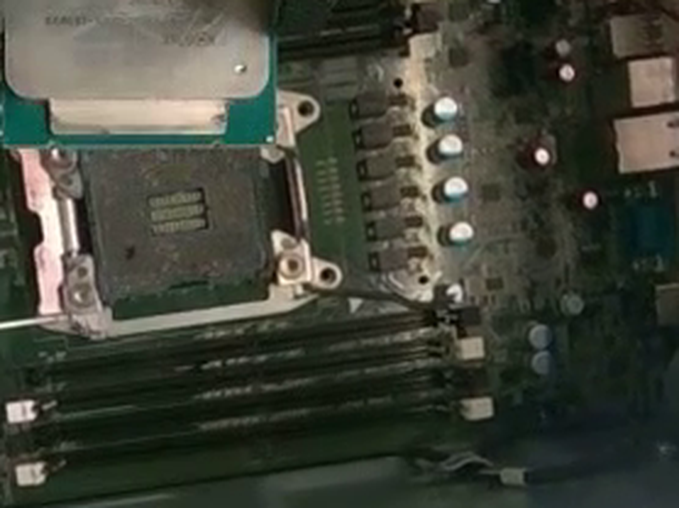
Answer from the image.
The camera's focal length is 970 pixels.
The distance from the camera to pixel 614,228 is 0.347 meters.
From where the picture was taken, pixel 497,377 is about 0.339 meters away.
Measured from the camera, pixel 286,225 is 0.328 meters away.
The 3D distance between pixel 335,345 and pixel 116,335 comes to 0.074 meters.
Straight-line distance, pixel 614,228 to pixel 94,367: 0.182 meters.
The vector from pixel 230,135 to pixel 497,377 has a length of 0.200 meters.
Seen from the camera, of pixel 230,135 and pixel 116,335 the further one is pixel 116,335.
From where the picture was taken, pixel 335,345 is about 0.331 meters away.
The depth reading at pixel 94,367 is 0.315 meters.
